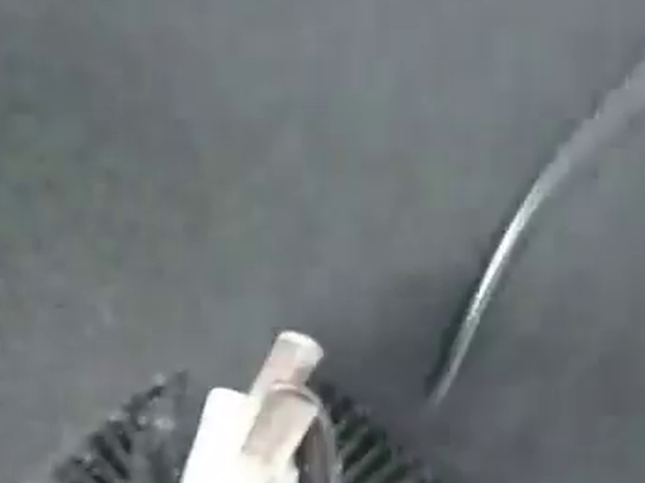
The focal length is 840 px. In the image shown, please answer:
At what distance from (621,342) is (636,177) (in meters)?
0.030

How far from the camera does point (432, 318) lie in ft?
0.482

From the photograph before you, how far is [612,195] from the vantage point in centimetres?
14.1

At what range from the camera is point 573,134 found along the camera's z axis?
0.451 ft

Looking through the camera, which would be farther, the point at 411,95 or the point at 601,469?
the point at 601,469

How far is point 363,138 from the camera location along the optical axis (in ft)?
0.449

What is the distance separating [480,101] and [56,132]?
0.223ft

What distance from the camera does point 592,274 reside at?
14.5 centimetres

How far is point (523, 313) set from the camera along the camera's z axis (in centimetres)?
14.7

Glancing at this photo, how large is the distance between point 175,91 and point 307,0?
0.025m

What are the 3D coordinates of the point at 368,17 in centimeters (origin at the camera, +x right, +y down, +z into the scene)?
(0.7, -3.4, 13.1)

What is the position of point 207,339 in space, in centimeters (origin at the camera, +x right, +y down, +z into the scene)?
(-2.0, 1.7, 14.8)

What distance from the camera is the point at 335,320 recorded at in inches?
5.78

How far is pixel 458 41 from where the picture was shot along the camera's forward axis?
0.435 feet

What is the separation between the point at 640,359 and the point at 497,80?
0.184ft

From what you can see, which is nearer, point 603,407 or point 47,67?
point 47,67

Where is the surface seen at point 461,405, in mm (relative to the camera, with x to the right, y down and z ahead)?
(25, 30, 152)

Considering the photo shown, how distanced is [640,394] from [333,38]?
0.083m

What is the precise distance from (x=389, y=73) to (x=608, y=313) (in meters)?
0.056

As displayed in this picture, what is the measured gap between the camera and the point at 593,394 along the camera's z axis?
0.152 metres
